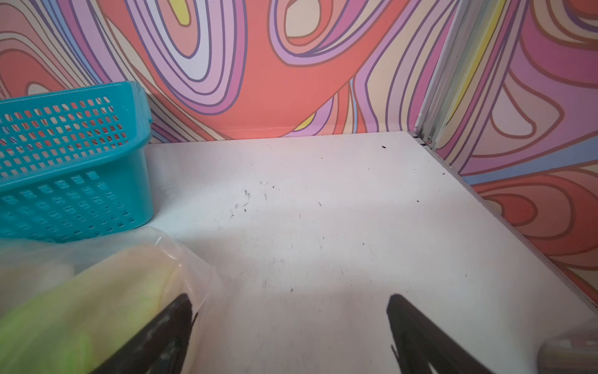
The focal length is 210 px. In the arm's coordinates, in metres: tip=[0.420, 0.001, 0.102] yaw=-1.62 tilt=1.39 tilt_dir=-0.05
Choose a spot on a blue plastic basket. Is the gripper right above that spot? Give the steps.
Blue plastic basket: at (75, 135)
Going straight down, the gripper lands at: (290, 373)
Offset right in the image ≈ -0.353 m
Offset up in the image ≈ 0.273 m
Image right, in the arm's axes = (cos(yaw), sin(yaw)) = (cos(-1.62), sin(-1.62)) = (-0.049, -0.999)
Image up, in the arm's axes = (-sin(yaw), cos(yaw)) = (0.999, -0.049)
Move = offset right × image right + offset up × image up = -0.353 × (-0.049, -0.999) + 0.273 × (0.999, -0.049) = (0.290, 0.339) m
Target = tip + move = (0.420, 0.001) + (0.290, 0.339) = (0.710, 0.340) m
Length of the move = √(0.290² + 0.339²) = 0.446 m
Lined up (within 0.02 m)? 0.446 ≥ 0.02, so no
